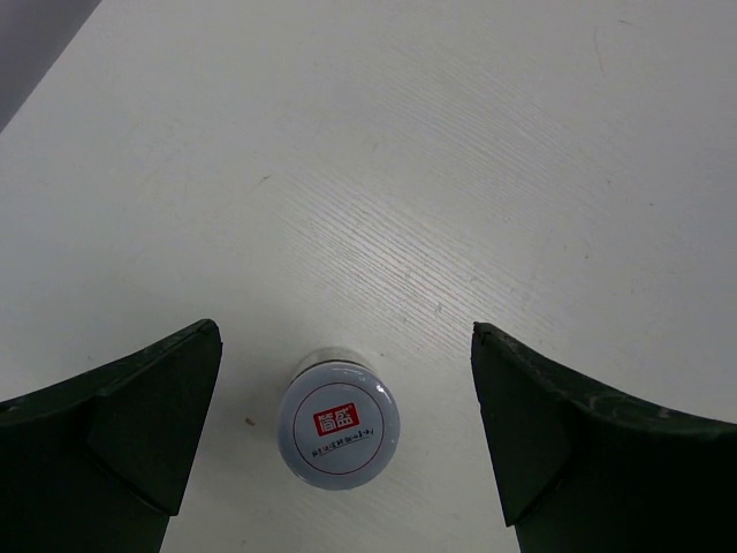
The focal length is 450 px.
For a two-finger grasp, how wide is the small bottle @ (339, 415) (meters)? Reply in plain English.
From the image, the width of the small bottle @ (339, 415) is estimated at 0.059 m.
